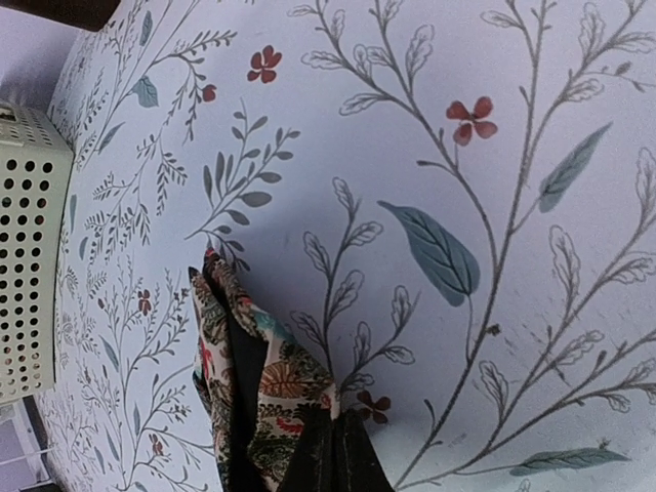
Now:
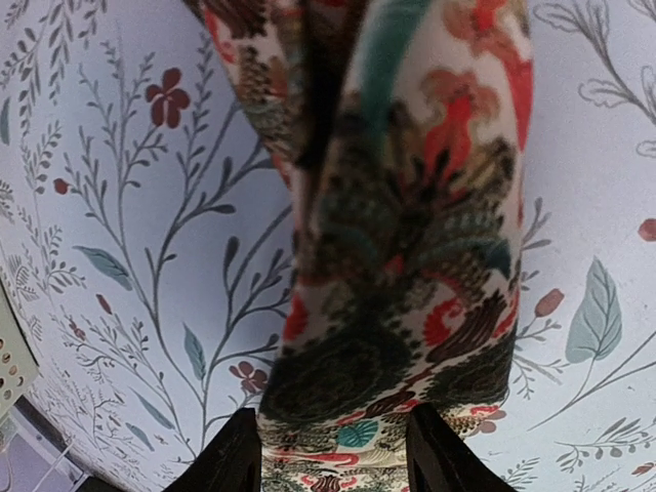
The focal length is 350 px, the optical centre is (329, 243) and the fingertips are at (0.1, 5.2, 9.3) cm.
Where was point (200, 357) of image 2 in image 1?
[138, 422]
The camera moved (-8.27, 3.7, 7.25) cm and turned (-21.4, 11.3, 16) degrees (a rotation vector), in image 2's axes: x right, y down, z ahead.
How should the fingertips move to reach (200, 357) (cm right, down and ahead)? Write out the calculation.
In image 1: (138, 422)
Lens distortion: too large to triangulate
Depth ≈ 11.5 cm
Right of the camera ≈ -4.6 cm
Down from the camera ≈ 4.1 cm
From the fingertips = (right, down, depth) − fingertips = (-4.6, 4.1, 11.5) − (0.1, 5.2, 9.3) = (-4.7, -1.1, 2.2) cm
Would closing now pinch that exact spot? no
